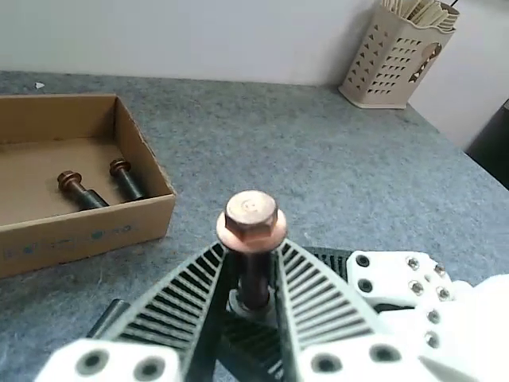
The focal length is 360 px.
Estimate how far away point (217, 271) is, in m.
0.110
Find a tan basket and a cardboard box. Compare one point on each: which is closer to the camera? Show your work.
Tan basket: at (398, 51), depth ≈ 61.2 cm
Cardboard box: at (52, 134), depth ≈ 35.1 cm
Depths: 35.1 < 61.2
Closer to the camera: cardboard box
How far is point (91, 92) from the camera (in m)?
0.437
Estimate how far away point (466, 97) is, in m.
0.841
